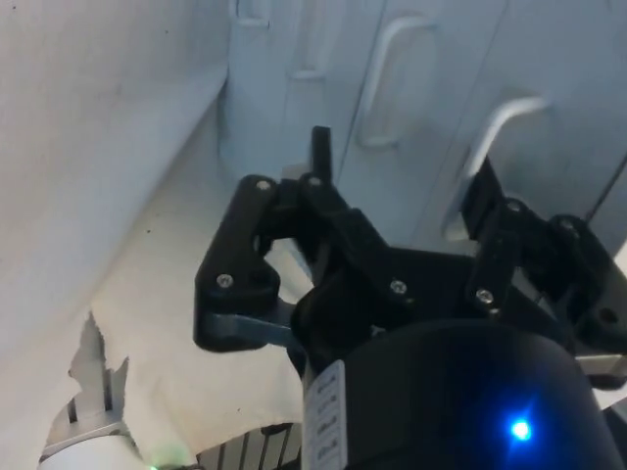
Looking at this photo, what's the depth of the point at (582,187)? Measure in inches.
8.8
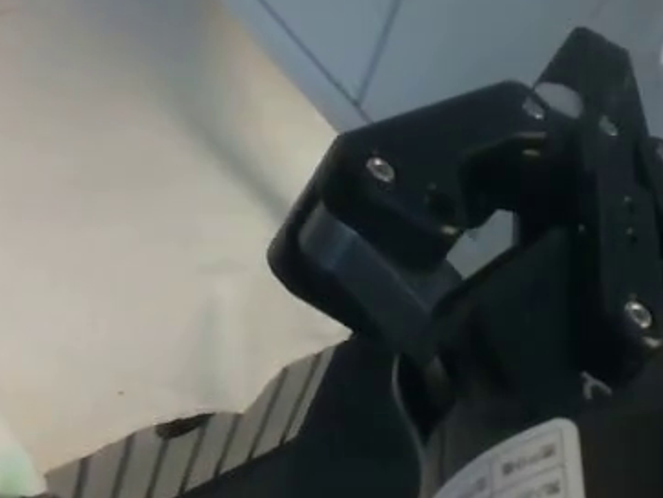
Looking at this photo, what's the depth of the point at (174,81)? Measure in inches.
25.1
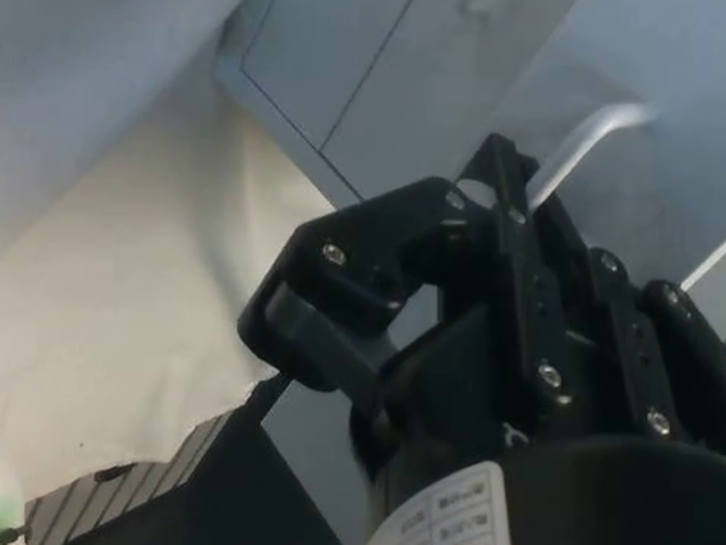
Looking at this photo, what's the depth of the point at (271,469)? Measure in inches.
47.8
